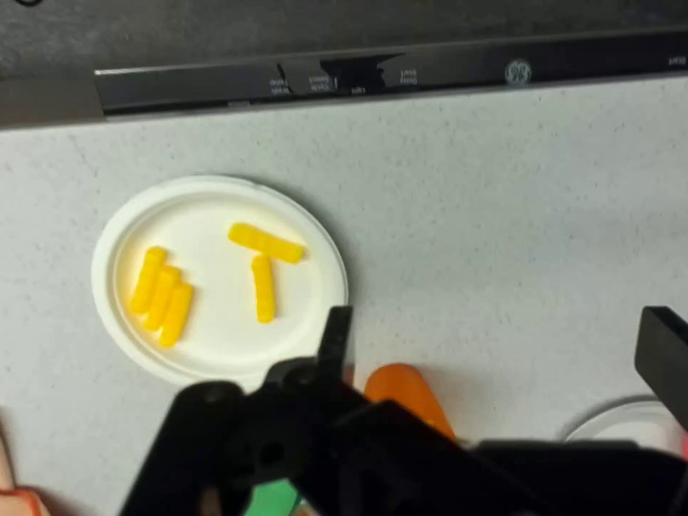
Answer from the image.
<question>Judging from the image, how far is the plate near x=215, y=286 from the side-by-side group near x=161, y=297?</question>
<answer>3.8 cm or so.</answer>
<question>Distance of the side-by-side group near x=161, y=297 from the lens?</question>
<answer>Maybe 39.7 cm.</answer>
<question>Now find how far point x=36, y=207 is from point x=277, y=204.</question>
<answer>It comes to 16.6 cm.</answer>
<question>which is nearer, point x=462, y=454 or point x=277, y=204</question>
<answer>It's point x=462, y=454.</answer>
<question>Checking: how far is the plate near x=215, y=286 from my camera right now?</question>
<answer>The plate near x=215, y=286 sits about 40.0 cm away.</answer>
